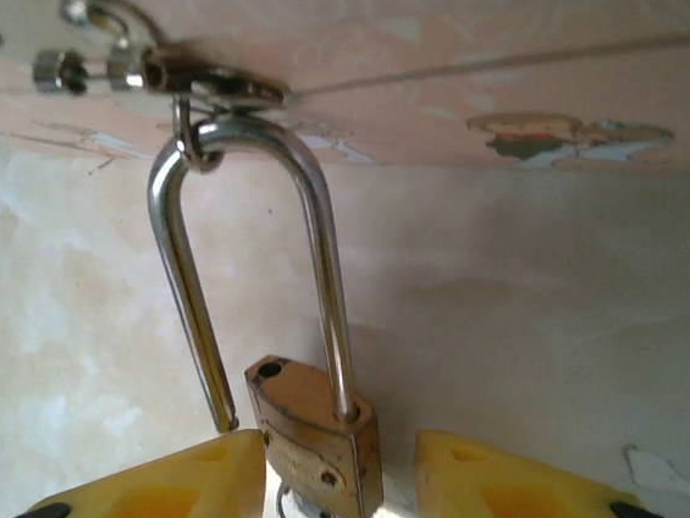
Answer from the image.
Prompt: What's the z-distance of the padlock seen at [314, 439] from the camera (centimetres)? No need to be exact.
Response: 9 cm

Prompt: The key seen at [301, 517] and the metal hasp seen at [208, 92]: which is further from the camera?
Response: the key

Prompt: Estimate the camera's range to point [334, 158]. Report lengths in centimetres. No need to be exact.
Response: 10 cm

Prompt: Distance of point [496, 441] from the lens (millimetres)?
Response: 97 mm

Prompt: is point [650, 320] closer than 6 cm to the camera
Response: no

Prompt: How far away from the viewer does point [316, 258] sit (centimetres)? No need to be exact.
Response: 7 cm

